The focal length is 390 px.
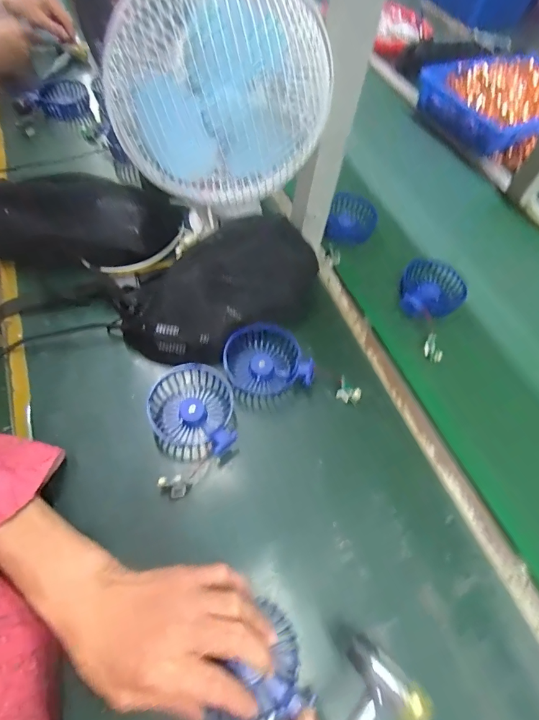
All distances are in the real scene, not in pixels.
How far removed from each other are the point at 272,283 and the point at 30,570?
0.359 m

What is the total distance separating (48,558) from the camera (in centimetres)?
30.5

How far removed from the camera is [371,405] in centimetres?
45.7

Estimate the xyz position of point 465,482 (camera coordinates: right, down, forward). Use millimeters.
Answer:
(217, 135, 431)

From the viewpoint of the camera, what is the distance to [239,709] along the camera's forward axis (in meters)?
0.276

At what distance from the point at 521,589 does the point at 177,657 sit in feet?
1.060

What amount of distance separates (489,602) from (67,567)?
0.369 meters

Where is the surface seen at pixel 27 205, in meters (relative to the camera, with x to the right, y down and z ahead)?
(-0.322, -0.205, 0.518)

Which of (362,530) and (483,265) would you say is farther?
(483,265)

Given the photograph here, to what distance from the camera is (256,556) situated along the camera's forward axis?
39.0cm

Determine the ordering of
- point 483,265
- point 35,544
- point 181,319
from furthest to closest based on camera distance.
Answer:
1. point 483,265
2. point 181,319
3. point 35,544

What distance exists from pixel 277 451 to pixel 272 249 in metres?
0.234

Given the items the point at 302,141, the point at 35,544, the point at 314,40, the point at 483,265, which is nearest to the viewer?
the point at 35,544

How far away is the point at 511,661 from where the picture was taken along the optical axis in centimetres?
33.5

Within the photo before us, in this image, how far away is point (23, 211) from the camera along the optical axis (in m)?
0.513

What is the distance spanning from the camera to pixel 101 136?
68.0 cm

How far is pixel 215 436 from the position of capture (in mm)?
401

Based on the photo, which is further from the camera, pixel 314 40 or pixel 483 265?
pixel 483 265

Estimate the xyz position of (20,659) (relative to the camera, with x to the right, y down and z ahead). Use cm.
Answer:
(-16.3, 19.5, 25.5)

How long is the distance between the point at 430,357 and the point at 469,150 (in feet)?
1.806

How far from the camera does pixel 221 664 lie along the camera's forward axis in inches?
10.93

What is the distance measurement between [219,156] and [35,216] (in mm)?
274
